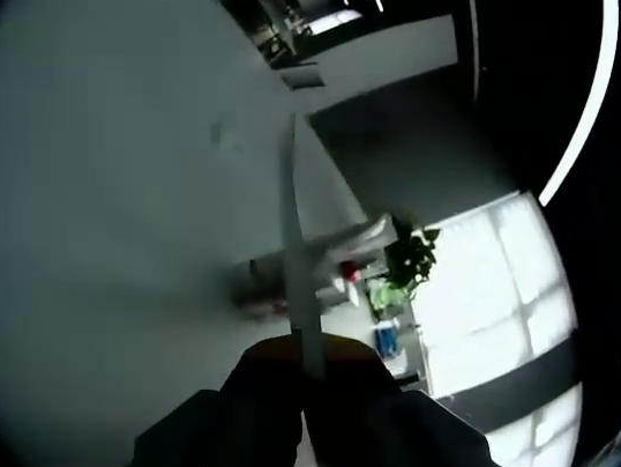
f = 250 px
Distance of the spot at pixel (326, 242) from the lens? around 0.22 metres
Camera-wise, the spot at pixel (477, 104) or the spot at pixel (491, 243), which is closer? the spot at pixel (491, 243)
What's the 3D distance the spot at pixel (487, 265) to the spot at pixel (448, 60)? around 2.38 metres
